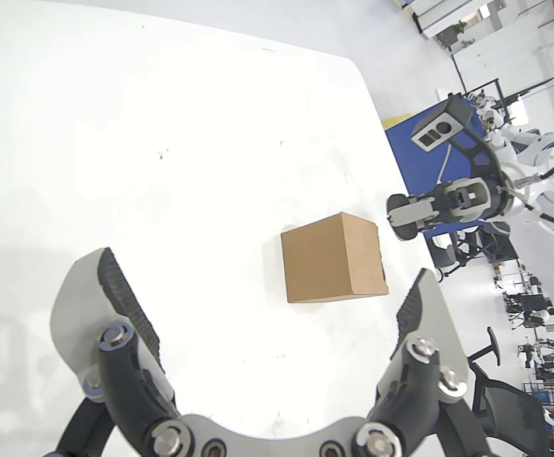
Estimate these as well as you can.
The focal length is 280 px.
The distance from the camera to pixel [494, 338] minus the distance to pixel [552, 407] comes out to -324 centimeters.
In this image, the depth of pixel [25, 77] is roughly 18 centimeters.
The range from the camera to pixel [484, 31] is 558 centimeters.
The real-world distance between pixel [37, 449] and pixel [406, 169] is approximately 165 centimeters.
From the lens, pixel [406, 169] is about 150 centimeters away.
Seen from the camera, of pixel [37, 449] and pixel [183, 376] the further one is pixel [183, 376].
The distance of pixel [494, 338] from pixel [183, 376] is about 188 centimeters.
